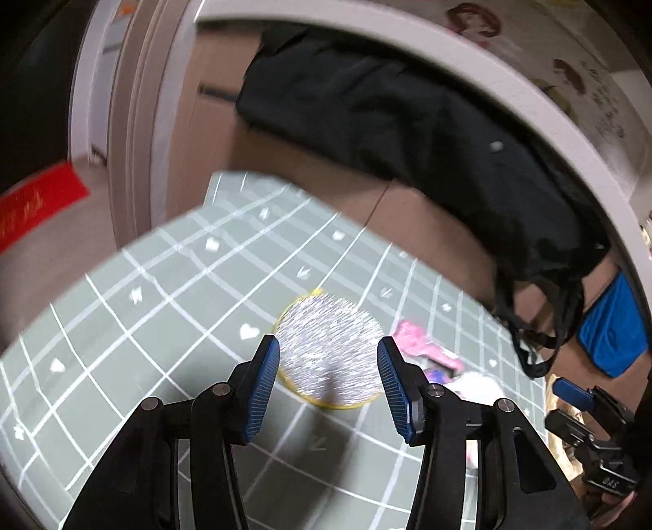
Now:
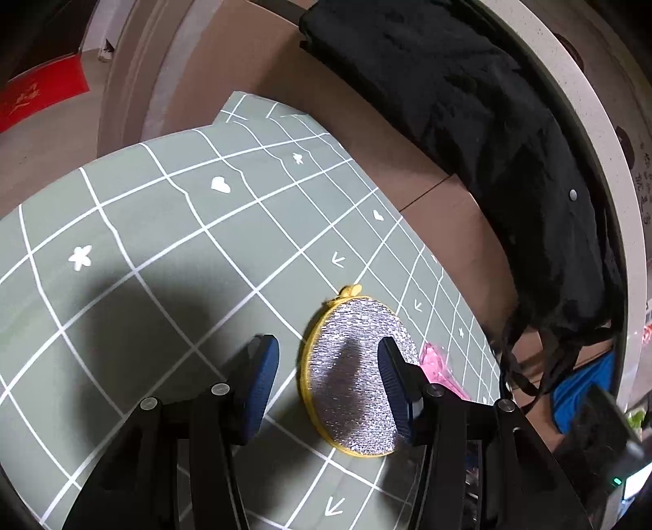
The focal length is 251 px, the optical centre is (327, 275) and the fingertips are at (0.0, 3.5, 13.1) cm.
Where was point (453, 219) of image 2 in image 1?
[408, 215]
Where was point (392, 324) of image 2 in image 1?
[350, 310]
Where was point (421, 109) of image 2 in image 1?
[343, 142]
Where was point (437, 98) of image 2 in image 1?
[351, 127]
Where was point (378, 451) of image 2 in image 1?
[354, 401]
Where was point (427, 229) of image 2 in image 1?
[390, 230]
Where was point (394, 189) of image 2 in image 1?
[354, 208]
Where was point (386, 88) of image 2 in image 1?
[312, 136]
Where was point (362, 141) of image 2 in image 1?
[319, 180]
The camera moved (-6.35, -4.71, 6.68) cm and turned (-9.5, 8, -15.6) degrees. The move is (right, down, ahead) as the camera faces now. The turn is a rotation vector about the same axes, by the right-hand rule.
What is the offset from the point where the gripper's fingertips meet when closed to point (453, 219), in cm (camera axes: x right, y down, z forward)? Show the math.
Same point in image 1: (408, 215)
Lens distortion: too large to triangulate
Depth by eye: about 29.3 cm
Right of the camera: about 16.5 cm
Down from the camera: about -7.3 cm
From the fingertips = (right, down, depth) - fingertips = (16.5, -7.3, 29.3) - (0.0, 3.5, 13.1) = (16.5, -10.8, 16.2) cm
Between the fingers? no
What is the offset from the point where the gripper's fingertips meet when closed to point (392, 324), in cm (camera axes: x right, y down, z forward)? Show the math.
Same point in image 1: (350, 310)
Lens distortion: small
With the camera's turn undone = (350, 310) rotated by (9.5, -8, 15.6) degrees = (311, 269)
Shift in x = 311 - 392 = -81 px
Pixels from centre = 311 - 327 = -16 px
Depth = (focal length * move right - pixels from centre * move ahead) / shift = (251 * (-6.35) - (-16) * 6.68) / (-81) = (-1593.85 - (-106.88)) / (-81) = -1486.97 / (-81) = 18.4 cm
Right of the camera: about 4.9 cm
Down from the camera: about 3.7 cm
From the fingertips = (right, down, depth) - fingertips = (4.9, 3.7, 18.4) - (0.0, 3.5, 13.1) = (4.9, 0.2, 5.3) cm
Between the fingers? no
